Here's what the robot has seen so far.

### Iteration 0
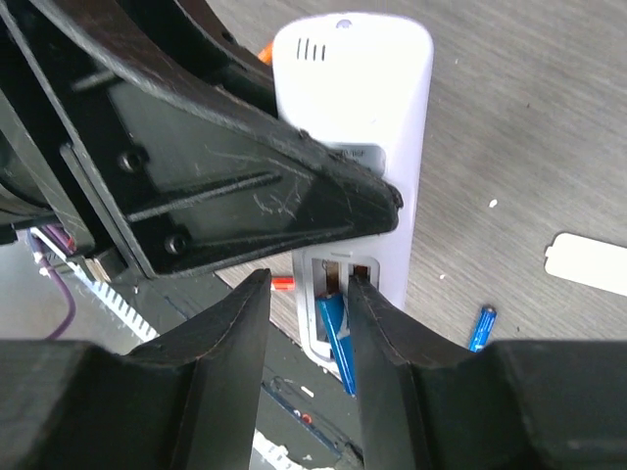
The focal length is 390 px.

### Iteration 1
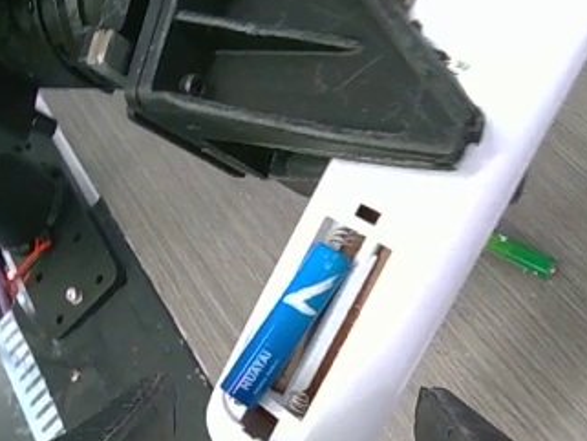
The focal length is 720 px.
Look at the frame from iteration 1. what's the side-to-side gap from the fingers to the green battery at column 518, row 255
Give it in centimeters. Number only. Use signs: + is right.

10.2

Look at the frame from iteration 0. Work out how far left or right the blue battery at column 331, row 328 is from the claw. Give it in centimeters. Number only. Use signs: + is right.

0.9

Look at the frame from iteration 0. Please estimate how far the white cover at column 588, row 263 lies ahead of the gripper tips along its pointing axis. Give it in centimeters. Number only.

5.7

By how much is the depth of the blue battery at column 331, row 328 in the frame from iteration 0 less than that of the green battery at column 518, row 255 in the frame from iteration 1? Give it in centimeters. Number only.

19.3

